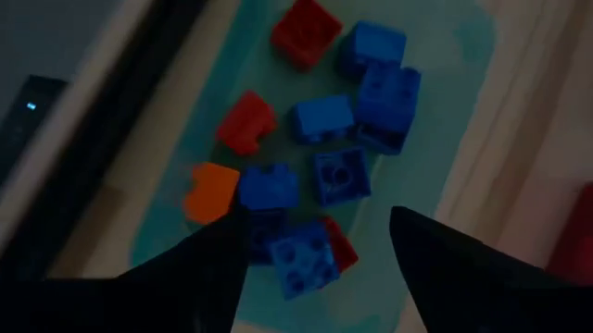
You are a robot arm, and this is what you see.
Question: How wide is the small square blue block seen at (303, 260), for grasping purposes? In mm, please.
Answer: Approximately 30 mm.

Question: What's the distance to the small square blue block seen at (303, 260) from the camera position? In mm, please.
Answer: Close to 156 mm.

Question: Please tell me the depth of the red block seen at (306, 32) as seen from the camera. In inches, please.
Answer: Approximately 6.9 in.

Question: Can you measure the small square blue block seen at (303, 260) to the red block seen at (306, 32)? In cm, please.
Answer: approx 12.9 cm

